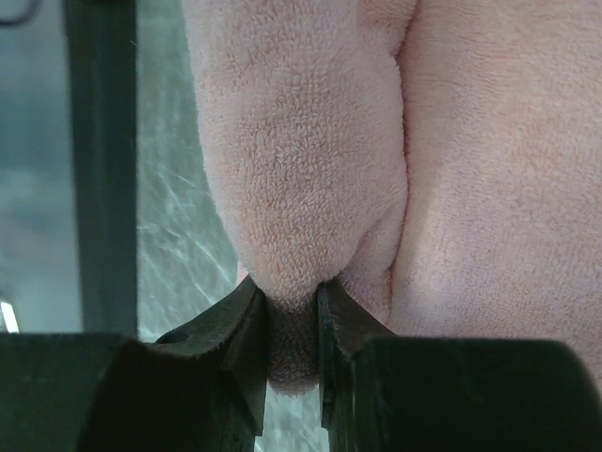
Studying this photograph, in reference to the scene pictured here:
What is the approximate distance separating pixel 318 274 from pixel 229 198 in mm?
36

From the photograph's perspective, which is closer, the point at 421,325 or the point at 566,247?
the point at 566,247

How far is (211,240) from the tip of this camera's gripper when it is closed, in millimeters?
108

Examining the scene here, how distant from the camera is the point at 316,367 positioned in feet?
0.143

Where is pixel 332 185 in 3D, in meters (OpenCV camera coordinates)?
(0.007, -0.012, 0.111)

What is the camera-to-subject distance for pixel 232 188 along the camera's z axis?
11.2 cm

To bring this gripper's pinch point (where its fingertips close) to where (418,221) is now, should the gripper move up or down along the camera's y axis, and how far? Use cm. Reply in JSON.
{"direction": "up", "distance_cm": 1.9}

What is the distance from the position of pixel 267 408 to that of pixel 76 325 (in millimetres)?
425

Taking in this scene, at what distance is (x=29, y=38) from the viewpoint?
16.04 inches

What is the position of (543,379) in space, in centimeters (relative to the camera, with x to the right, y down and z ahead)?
(2.0, 1.3, 3.2)

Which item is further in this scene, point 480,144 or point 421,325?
point 421,325

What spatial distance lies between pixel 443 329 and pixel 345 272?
0.154 feet

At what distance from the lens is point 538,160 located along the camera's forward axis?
0.379 ft

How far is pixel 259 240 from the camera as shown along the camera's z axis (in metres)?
0.113

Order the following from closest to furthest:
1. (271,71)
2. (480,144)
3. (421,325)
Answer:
(271,71) → (480,144) → (421,325)

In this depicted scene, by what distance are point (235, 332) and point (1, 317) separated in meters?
0.819

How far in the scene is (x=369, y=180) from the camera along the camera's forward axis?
0.392 feet

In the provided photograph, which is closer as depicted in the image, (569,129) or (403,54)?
(569,129)

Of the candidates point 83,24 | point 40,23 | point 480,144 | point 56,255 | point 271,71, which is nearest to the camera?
point 271,71

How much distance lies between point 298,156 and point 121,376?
83mm

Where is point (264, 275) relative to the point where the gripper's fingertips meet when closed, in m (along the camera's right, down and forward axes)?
(-0.008, -0.003, -0.035)

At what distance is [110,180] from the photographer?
0.318 metres

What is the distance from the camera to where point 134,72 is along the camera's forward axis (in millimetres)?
278

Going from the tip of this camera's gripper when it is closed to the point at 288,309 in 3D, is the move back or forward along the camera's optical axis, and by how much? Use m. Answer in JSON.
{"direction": "back", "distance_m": 0.034}

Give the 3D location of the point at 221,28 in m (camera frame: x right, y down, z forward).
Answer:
(-0.024, -0.054, 0.102)

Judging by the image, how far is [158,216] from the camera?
28.0cm

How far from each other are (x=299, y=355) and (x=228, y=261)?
0.123 meters
